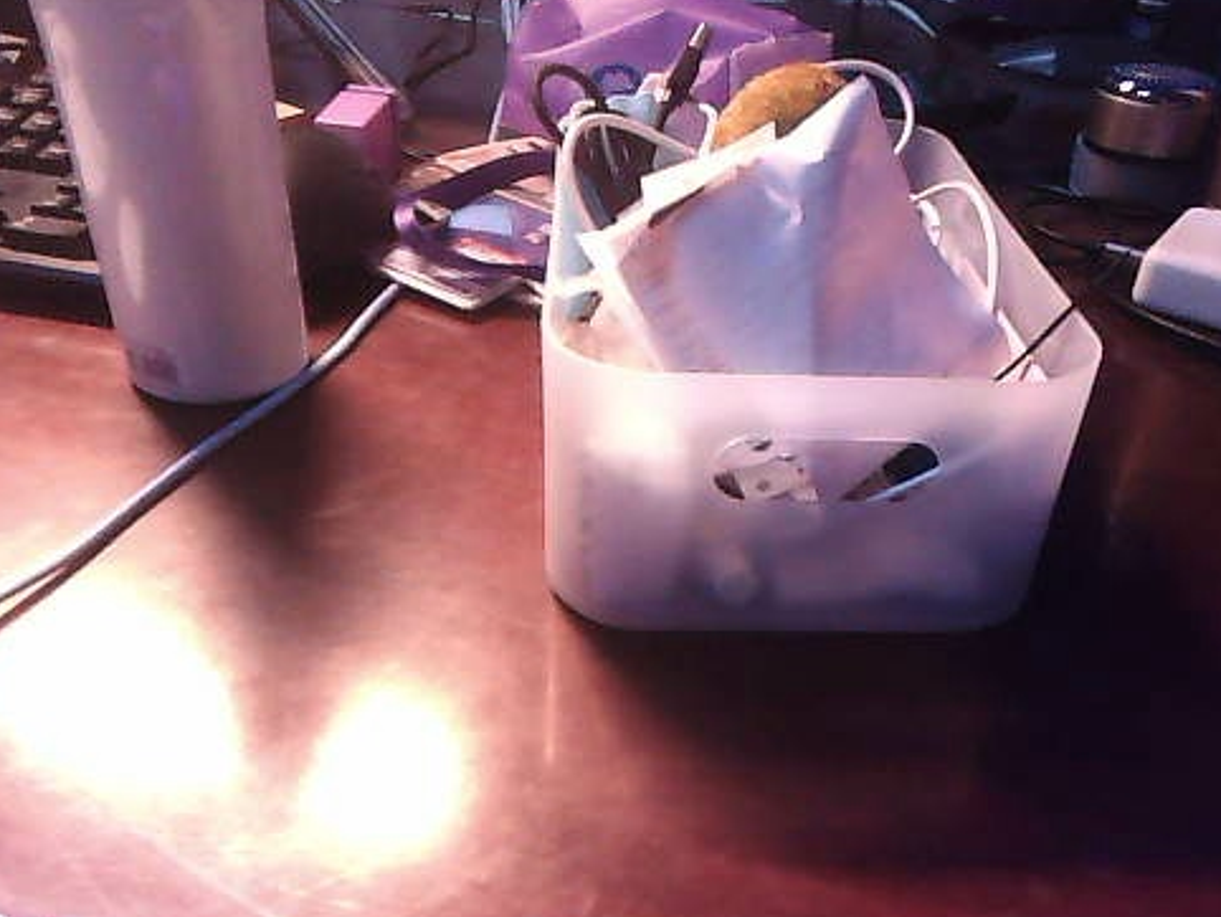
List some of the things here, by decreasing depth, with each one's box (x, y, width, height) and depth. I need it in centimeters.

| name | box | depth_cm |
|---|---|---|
| round metallic speaker | [1084, 63, 134, 97] | 59.9 |
| pink box | [314, 84, 86, 98] | 56.5 |
| purple lanyard | [393, 147, 162, 132] | 52.0 |
| black scissors | [532, 63, 119, 157] | 42.6 |
| white plastic basket | [542, 208, 560, 423] | 30.6 |
| white paper packet | [578, 79, 430, 298] | 30.1 |

